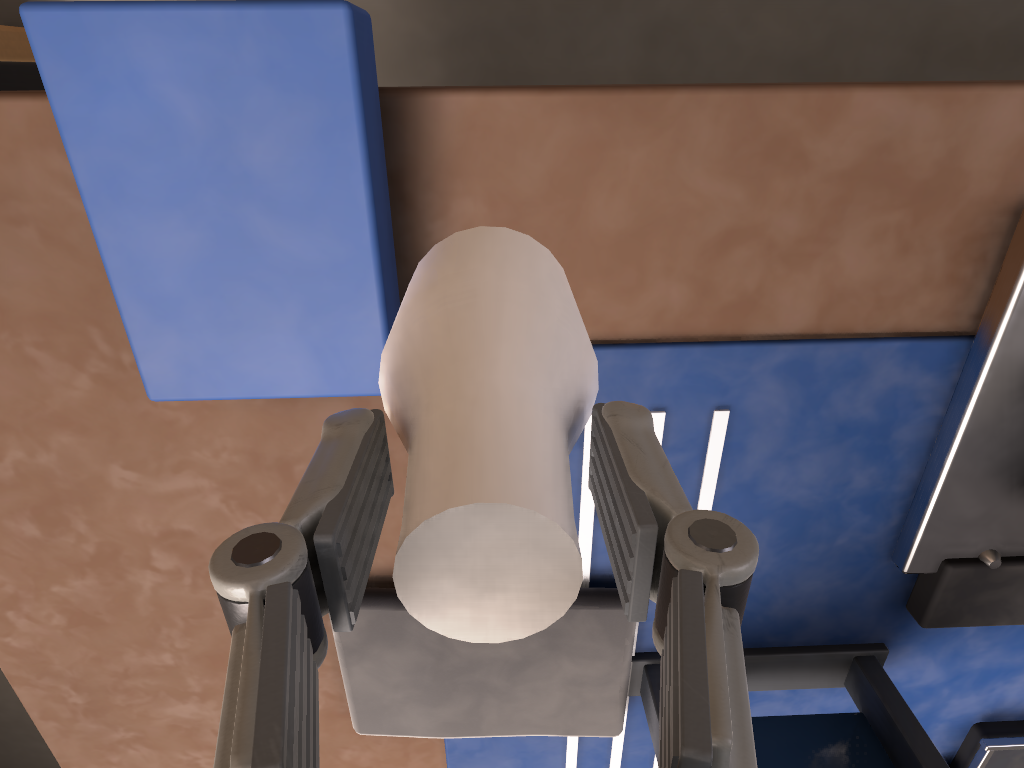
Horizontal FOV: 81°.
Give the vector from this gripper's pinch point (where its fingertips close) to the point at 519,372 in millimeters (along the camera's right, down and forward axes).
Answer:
(7, -24, -4)

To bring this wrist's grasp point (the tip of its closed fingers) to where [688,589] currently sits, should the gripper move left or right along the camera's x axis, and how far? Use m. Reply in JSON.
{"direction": "right", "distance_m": 0.032}

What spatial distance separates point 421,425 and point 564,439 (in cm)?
3.0

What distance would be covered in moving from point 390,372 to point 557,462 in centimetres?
5.6

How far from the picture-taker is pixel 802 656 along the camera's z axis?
58.7 centimetres

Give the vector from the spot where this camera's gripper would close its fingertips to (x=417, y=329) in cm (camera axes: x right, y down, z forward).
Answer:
(-1.8, -3.5, 1.1)

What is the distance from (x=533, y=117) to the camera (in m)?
0.369

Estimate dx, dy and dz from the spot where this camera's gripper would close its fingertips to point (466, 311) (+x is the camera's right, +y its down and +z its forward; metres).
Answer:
(-0.006, -0.039, 0.007)

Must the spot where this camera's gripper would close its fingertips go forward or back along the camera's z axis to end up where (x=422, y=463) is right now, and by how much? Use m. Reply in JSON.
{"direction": "back", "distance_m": 0.024}

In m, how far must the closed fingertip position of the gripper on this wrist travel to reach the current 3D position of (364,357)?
0.258

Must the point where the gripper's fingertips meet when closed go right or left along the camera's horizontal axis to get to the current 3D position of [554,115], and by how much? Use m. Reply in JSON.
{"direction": "right", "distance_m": 0.031}

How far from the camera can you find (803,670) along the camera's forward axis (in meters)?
0.597

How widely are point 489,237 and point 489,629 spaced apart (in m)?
0.122

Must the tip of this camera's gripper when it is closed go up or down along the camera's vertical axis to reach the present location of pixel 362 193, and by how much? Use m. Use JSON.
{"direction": "up", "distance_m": 0.127}

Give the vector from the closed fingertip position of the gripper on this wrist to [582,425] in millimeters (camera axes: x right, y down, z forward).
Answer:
(23, -11, 18)

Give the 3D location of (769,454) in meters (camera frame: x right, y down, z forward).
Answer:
(0.210, 0.057, 0.485)

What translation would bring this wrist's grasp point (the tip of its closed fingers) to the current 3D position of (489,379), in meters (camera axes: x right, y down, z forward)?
(0.000, -0.023, -0.008)

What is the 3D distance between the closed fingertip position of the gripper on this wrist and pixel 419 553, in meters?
0.039

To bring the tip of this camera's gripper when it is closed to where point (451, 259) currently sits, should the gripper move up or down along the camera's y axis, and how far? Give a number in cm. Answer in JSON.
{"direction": "up", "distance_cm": 5.8}

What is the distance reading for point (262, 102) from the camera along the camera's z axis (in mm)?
306
